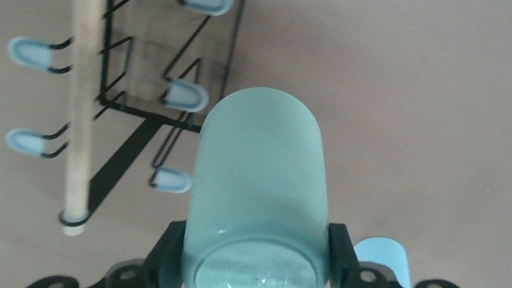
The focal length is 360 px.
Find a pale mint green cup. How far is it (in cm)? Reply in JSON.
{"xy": [256, 257], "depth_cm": 12.2}
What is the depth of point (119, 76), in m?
0.395
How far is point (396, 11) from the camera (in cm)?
35.1
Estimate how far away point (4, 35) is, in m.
0.383
